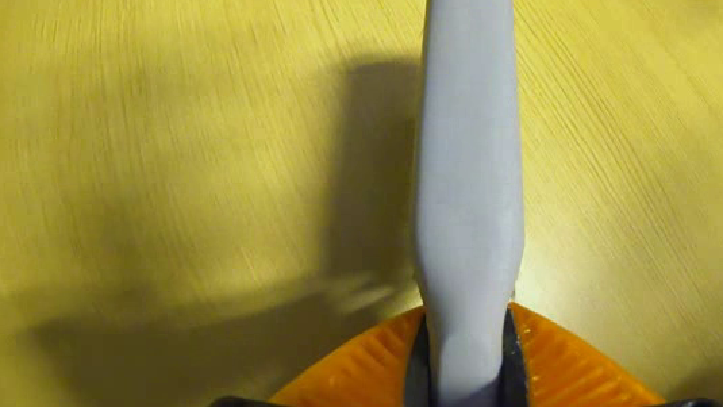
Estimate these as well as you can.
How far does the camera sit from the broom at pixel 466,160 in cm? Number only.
13.0
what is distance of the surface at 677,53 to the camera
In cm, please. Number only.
24.4
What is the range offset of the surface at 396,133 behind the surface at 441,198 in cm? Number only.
8.7
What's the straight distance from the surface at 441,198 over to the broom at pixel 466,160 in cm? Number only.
1.6
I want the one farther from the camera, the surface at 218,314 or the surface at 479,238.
surface at 218,314
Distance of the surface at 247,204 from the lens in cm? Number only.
20.3
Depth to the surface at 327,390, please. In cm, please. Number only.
10.7
